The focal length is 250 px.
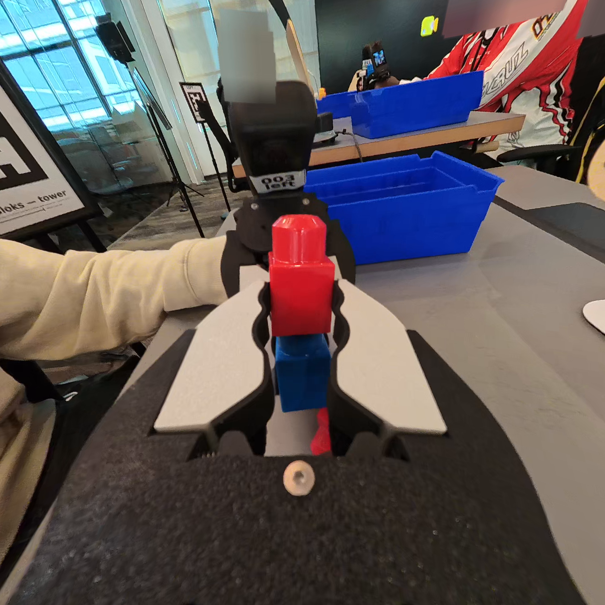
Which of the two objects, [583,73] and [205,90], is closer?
[583,73]

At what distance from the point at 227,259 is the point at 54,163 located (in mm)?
614

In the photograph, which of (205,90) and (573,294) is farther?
(205,90)

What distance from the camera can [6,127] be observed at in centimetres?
46.9

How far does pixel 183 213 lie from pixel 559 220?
371.5cm

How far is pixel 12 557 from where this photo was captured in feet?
0.957

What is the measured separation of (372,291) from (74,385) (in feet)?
4.582

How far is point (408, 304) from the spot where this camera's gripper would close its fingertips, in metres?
0.215

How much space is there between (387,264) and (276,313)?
301 millimetres

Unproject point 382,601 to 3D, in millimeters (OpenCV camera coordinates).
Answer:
(11, 43, 36)

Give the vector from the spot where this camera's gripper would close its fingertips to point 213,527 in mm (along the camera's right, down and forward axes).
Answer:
(-14, 48, -101)

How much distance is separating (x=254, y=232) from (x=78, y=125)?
17.640ft

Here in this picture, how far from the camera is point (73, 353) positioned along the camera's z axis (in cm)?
37.6

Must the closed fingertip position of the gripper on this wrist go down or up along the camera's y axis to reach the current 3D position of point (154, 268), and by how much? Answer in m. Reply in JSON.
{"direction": "up", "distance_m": 0.037}

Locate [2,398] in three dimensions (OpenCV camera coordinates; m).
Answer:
(-0.386, 0.123, 0.326)

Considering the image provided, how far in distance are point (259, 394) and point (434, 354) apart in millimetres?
57

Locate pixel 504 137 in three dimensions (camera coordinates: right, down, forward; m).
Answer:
(0.752, -0.611, 0.942)

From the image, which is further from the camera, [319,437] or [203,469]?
[319,437]

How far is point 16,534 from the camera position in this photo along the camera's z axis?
304mm

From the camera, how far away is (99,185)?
151.02 inches

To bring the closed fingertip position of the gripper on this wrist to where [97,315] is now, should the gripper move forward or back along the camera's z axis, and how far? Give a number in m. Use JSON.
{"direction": "forward", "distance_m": 0.217}

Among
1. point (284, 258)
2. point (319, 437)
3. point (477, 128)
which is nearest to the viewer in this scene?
point (284, 258)

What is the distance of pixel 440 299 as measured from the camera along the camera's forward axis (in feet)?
1.022

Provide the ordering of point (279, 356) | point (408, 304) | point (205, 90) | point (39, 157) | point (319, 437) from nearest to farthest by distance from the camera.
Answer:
point (279, 356) → point (319, 437) → point (408, 304) → point (39, 157) → point (205, 90)

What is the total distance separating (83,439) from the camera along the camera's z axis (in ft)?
1.196

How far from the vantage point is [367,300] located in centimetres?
10.9

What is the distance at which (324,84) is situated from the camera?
3158 mm
